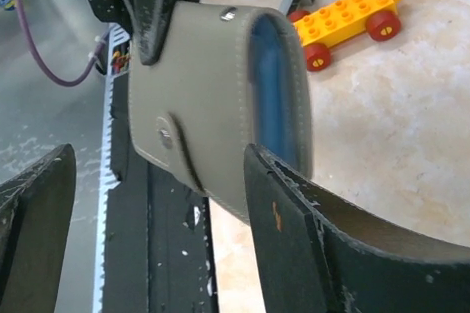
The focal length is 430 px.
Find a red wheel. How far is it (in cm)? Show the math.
Position in the image: (384, 21)
Edges: (368, 33), (397, 18)
Apparent span = sqrt((397 - 368)**2 + (33 - 18)**2) = 33 px
Physical span ~ 2.7 cm
Depth = focal length * physical span / apparent span = 430 * 2.7 / 33 = 35.2 cm
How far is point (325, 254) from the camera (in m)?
0.073
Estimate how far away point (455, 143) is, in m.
0.320
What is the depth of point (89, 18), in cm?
67.8
